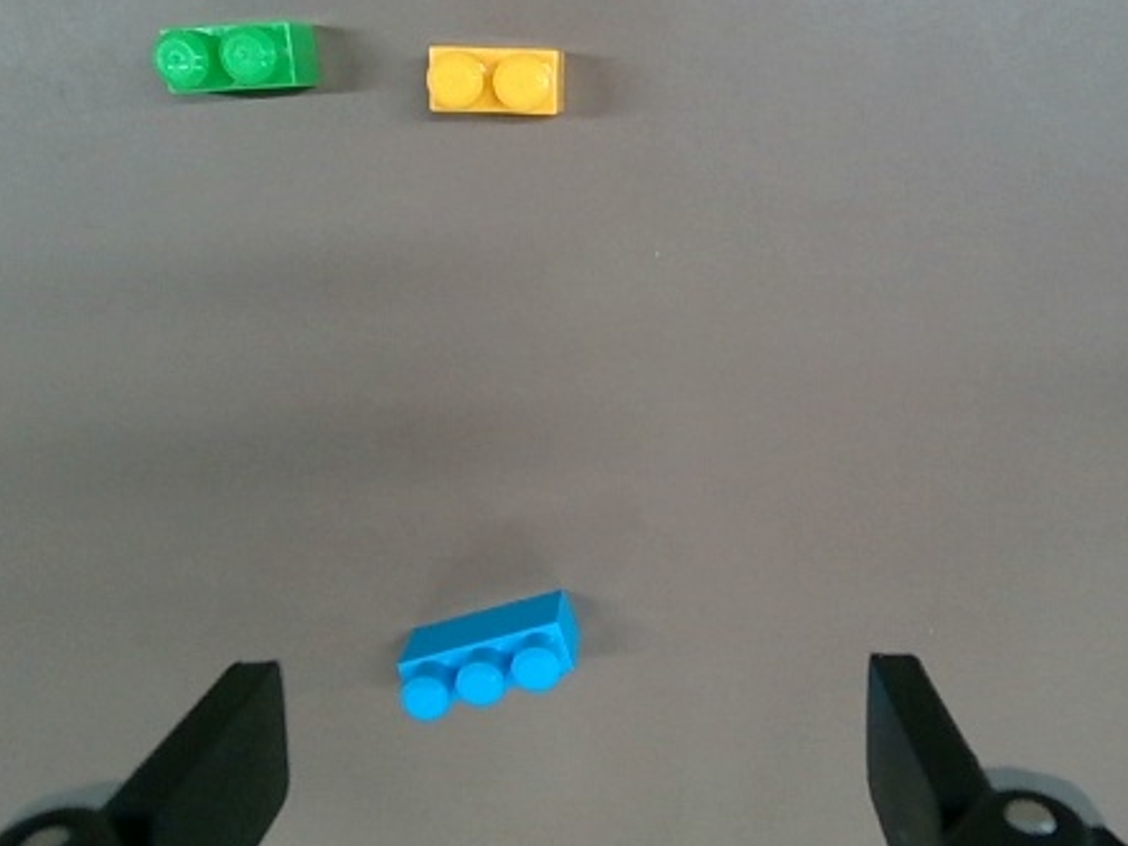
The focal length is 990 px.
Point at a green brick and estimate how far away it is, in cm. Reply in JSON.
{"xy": [240, 62], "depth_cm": 45.6}
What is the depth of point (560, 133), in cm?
52.0
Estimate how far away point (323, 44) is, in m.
0.509
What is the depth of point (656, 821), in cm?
61.5
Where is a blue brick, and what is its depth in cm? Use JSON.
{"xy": [489, 654], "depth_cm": 54.8}
